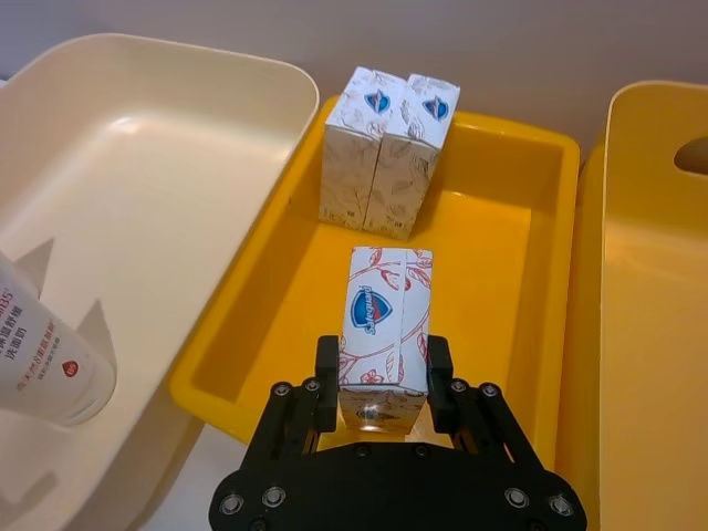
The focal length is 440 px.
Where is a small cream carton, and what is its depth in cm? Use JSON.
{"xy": [383, 323], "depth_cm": 16.2}
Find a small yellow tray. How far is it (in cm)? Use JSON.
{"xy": [503, 278], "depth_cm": 31.4}
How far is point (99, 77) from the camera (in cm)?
38.2
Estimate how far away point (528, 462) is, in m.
0.12
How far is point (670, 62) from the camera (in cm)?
24.7
